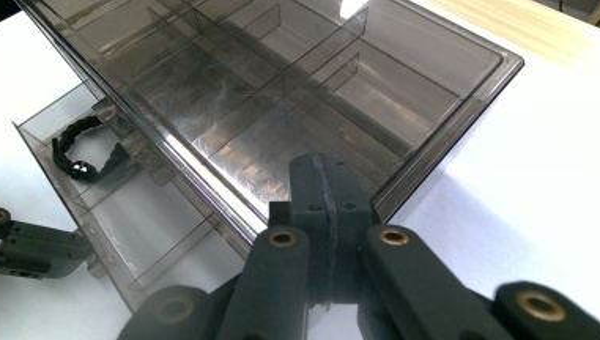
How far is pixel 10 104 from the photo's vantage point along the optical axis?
0.273 metres

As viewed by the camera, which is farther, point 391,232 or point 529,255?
point 529,255

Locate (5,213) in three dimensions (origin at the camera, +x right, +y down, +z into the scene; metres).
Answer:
(-0.153, 0.023, 0.171)

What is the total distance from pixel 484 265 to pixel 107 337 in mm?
221

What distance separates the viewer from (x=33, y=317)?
0.644ft

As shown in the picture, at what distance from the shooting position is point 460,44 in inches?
6.24

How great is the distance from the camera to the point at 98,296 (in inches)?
7.90

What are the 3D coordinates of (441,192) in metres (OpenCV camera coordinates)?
(0.092, 0.015, 0.228)

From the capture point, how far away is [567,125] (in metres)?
0.251

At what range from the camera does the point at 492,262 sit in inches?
8.13

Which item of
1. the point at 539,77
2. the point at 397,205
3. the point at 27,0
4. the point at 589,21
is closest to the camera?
the point at 397,205

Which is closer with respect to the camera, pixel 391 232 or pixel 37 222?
pixel 391 232

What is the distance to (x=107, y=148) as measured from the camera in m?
0.250

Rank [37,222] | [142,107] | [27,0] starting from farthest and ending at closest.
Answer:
[37,222]
[27,0]
[142,107]

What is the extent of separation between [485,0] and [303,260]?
38.6 centimetres

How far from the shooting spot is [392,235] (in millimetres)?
75

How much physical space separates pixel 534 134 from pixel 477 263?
109mm

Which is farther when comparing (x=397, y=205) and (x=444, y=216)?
(x=444, y=216)

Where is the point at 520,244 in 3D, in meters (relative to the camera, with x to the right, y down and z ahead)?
(0.132, 0.045, 0.211)

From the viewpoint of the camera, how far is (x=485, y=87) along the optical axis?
0.466ft

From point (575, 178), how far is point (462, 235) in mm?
90

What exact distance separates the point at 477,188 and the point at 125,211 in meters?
0.235

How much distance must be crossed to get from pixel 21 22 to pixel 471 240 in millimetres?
438
